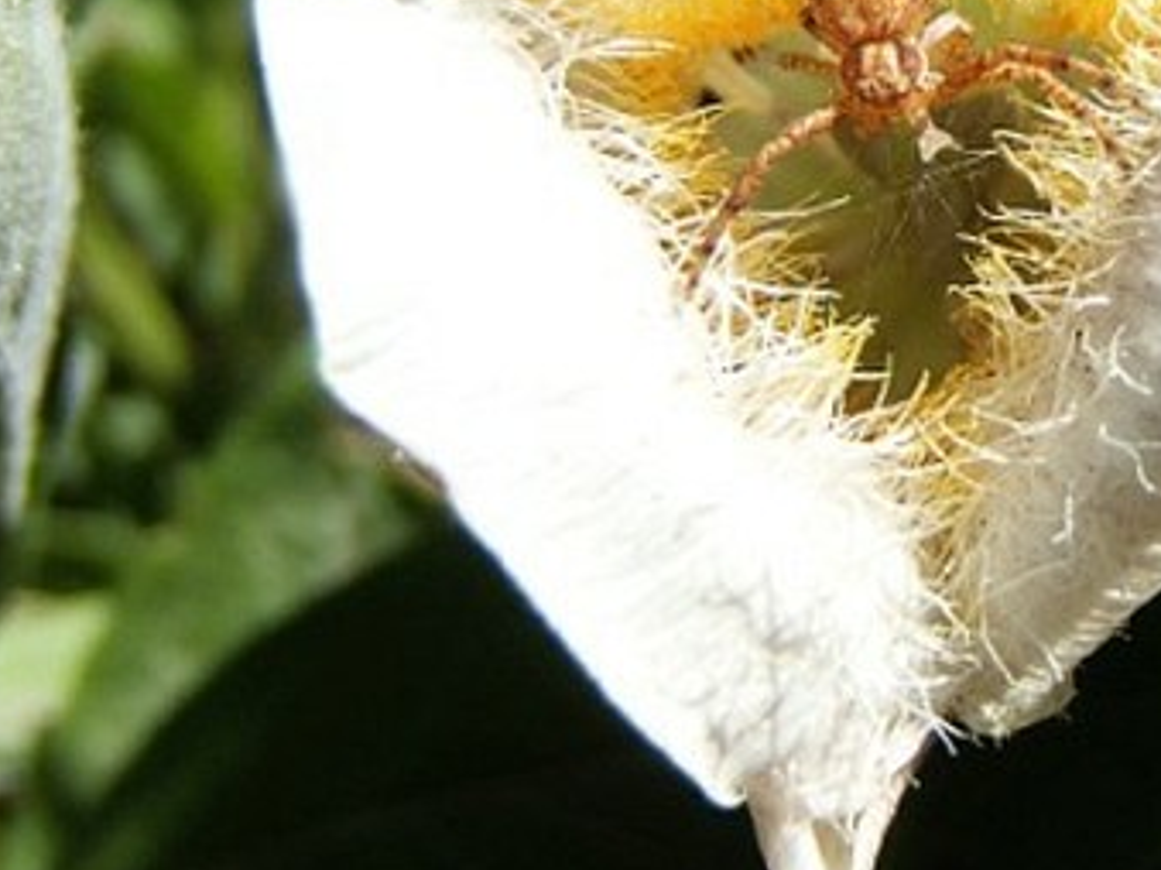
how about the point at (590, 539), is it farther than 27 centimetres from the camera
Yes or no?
no

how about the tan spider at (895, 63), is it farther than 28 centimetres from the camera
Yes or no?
no

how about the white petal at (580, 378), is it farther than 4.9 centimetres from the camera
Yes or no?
yes

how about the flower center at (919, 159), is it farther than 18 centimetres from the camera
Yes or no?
no

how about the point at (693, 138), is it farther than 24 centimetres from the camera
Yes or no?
no

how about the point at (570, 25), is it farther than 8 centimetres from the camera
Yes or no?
yes

